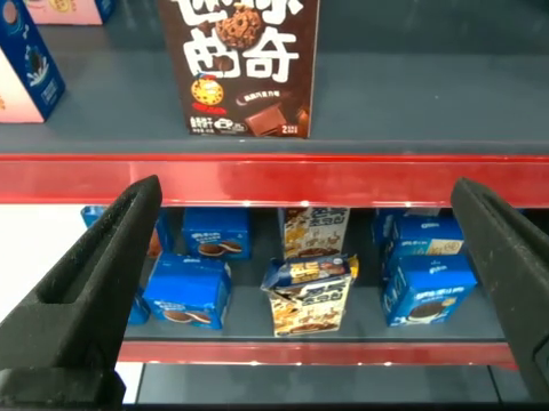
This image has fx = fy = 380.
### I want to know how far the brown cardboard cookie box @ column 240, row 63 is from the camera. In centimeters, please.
22.5

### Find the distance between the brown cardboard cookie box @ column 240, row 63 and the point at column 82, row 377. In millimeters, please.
196

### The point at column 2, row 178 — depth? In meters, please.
0.277

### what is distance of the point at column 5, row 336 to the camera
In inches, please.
2.8

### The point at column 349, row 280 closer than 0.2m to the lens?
nope

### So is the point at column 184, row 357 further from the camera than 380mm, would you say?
yep

